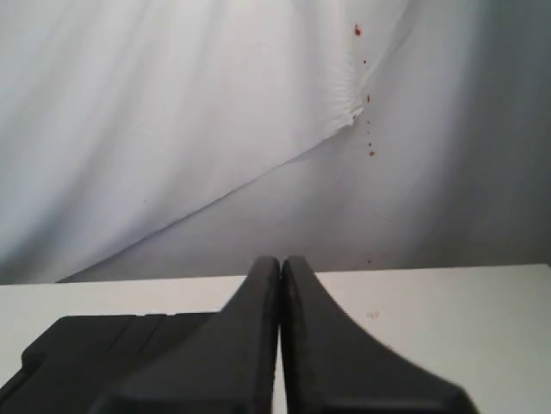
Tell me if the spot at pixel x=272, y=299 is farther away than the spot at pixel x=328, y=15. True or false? False
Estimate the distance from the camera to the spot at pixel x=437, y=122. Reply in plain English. I'd say 87.4 centimetres.
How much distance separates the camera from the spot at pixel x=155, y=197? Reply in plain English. The spot at pixel x=155, y=197 sits about 97.8 centimetres away.
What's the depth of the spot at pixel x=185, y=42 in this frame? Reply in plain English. The depth is 85.5 centimetres.
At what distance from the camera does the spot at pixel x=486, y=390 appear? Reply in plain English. That's 43.5 centimetres.
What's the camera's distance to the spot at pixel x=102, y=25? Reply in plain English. It's 85.7 centimetres away.
